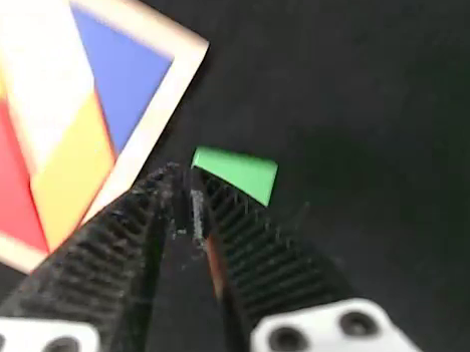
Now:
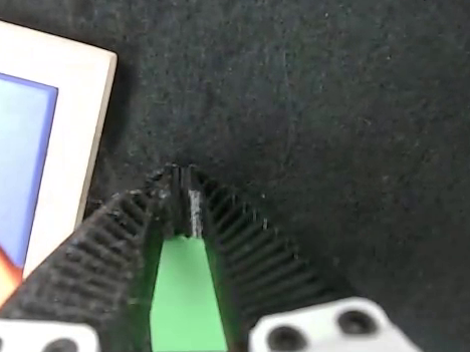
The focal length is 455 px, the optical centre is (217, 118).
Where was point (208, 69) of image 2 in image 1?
[251, 68]
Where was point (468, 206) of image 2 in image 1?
[373, 181]
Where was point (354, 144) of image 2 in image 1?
[319, 130]
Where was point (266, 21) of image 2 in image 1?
[288, 50]
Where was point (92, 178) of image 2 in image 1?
[169, 114]
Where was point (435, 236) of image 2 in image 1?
[352, 195]
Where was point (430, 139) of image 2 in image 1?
[359, 137]
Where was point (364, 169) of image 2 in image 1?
[321, 146]
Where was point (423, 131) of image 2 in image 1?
[356, 132]
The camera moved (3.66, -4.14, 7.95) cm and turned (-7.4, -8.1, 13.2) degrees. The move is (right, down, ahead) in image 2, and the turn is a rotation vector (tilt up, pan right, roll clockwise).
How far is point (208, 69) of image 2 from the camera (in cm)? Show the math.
In image 1: (251, 68)
Lens distortion: small
Corrected for the turn = (251, 68) rotated by (7.4, 8.1, -13.2) degrees = (298, -8)
Disparity in x = 298 − 208 = 90 px
Pixels from centre = 298 − 217 = 81 px
Depth = (focal length × move right − pixels from centre × move ahead) / disparity = (455 × 3.66 − 81 × 7.95) / 90 = (1665.3 − 643.95) / 90 = 1021.35 / 90 = 11.3 cm
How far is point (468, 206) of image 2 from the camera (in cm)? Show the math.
In image 1: (373, 181)
Lens distortion: small
Corrected for the turn = (373, 181) rotated by (7.4, 8.1, -13.2) degrees = (452, 77)
Disparity in y = 77 − 206 = -129 px
Pixels from centre = 77 − 118 = -41 px
Depth = (focal length × move down − pixels from centre × move ahead) / disparity = (455 × (-4.14) − (-41) × 7.95) / (-129) = (-1883.7 − (-325.95)) / (-129) = -1557.75 / (-129) = 12.1 cm
